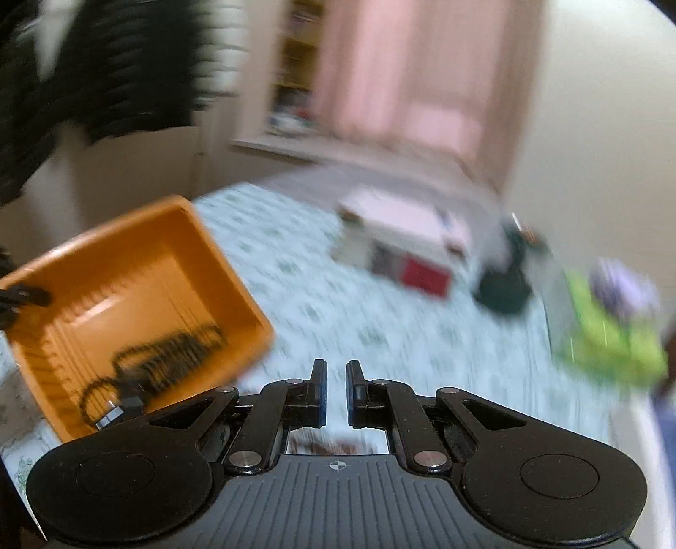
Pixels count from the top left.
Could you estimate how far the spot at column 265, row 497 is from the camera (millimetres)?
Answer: around 46 mm
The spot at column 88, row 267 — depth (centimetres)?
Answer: around 27.1 cm
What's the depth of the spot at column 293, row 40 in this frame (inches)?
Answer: around 63.2 in
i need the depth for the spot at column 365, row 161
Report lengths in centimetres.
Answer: around 147.2 cm
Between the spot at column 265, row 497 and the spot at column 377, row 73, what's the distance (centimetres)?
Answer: around 229.3 cm
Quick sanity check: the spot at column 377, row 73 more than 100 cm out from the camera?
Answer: yes
